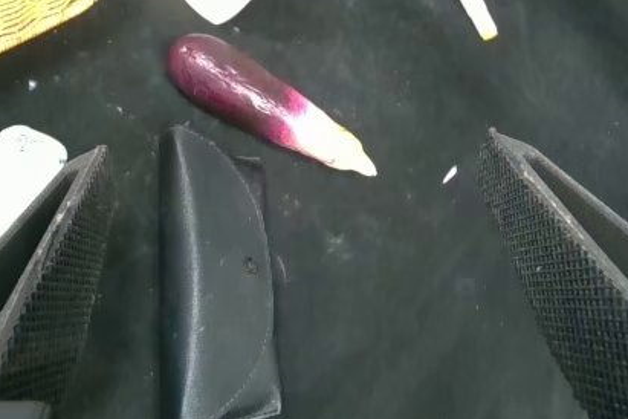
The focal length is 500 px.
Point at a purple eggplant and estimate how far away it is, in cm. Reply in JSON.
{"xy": [220, 77], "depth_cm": 33.1}
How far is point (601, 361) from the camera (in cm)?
8.3
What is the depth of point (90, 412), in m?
0.26
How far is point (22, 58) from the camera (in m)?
0.32
